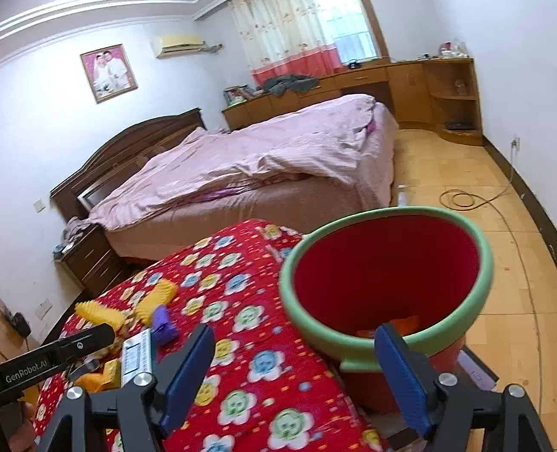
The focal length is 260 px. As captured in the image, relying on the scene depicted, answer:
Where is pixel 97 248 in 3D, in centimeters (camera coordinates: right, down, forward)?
(-137.9, 12.4, 165.5)

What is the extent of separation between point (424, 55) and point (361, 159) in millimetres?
2735

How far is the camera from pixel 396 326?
407mm

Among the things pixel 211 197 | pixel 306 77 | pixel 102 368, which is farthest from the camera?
pixel 306 77

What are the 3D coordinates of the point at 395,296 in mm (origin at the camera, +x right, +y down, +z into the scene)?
(199, 117, 405)

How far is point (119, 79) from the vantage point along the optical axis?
2.113 m

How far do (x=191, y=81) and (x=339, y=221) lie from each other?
3.529 meters

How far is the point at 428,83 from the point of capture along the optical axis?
197.7 cm

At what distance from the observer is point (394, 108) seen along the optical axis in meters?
2.554

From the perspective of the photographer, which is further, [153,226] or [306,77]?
[306,77]

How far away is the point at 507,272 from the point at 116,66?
11.625ft

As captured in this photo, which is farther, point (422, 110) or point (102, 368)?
point (422, 110)

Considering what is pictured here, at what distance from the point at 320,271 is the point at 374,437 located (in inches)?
9.14

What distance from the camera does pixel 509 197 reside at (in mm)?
1083

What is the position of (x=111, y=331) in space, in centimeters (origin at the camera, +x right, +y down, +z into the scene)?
(-14.0, 8.1, 17.1)

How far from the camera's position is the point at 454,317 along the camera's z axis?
0.171 metres

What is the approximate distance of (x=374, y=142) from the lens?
1121 millimetres

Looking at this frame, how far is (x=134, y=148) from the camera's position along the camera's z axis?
90.78 inches

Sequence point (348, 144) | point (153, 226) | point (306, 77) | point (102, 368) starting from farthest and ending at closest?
point (306, 77)
point (153, 226)
point (348, 144)
point (102, 368)

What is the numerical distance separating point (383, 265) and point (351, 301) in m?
0.080

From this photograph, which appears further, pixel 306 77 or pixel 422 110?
pixel 306 77

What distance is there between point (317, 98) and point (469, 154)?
187.2 cm

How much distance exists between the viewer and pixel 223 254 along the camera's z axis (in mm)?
446
